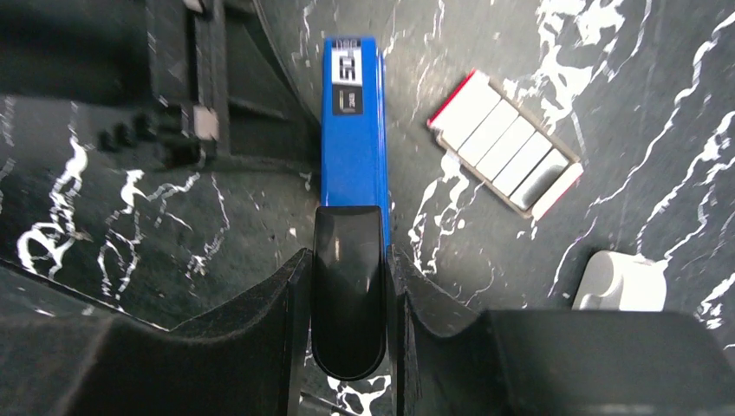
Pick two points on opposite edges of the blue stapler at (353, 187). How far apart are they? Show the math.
Actual span ≈ 14.5 cm
Opposite edges: (345, 380), (360, 38)
Span in pixels = sqrt((360 - 345)^2 + (380 - 38)^2) = 342 px
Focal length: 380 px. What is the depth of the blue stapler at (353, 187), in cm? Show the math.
Depth = focal length * actual span / span in pixels = 380 * 14.5 / 342 = 16.1 cm
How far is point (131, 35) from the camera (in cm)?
11.2
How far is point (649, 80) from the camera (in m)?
0.199
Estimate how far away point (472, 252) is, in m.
0.222
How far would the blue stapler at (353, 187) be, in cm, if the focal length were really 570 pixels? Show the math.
Depth = focal length * actual span / span in pixels = 570 * 14.5 / 342 = 24.2 cm
